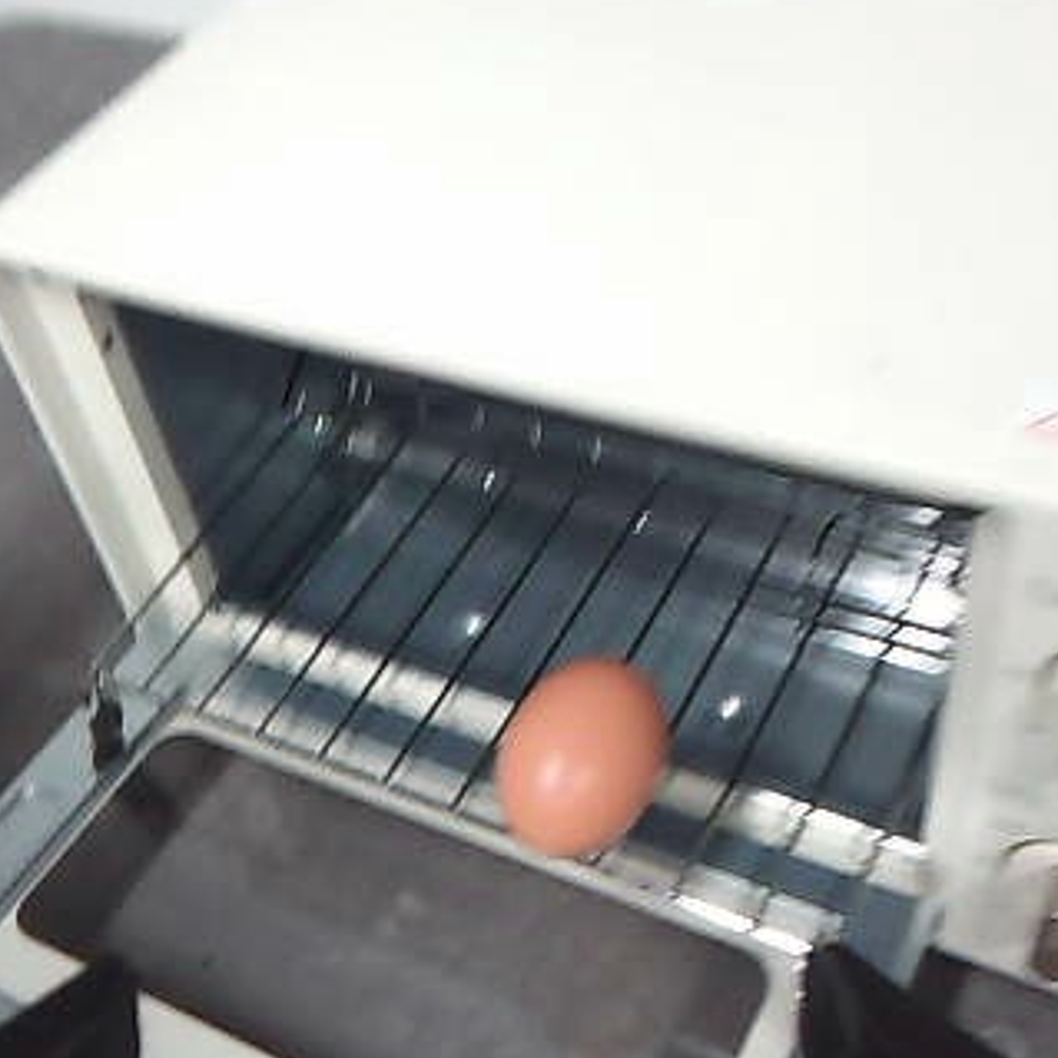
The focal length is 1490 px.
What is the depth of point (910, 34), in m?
0.421
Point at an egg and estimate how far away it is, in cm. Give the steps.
Pixel: (585, 744)
Edges: (536, 848), (628, 664)
Apparent span = sqrt((628 - 536)^2 + (848 - 664)^2) = 206 px
Actual span: about 5.9 cm
Distance from the camera = focal length * actual span / apparent span = 1490 * 5.9 / 206 = 42.7 cm
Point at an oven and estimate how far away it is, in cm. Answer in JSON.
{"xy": [797, 336], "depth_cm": 34.4}
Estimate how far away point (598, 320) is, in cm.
35.9
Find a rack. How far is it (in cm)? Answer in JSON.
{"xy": [409, 552], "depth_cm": 58.1}
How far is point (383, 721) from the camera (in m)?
0.506
